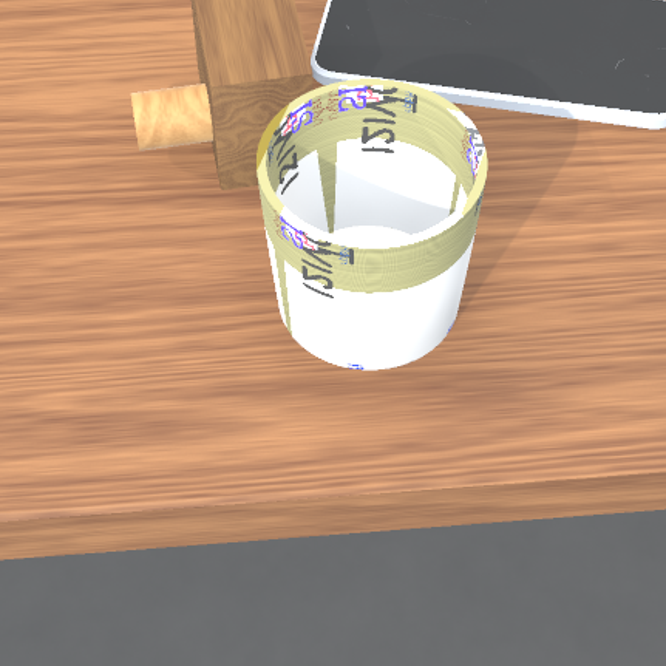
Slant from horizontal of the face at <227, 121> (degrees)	90 degrees
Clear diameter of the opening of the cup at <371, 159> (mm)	70 mm
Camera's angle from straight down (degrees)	37 degrees
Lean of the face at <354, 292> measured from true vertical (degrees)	4 degrees
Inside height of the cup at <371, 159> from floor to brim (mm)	69 mm
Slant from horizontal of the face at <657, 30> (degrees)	0 degrees
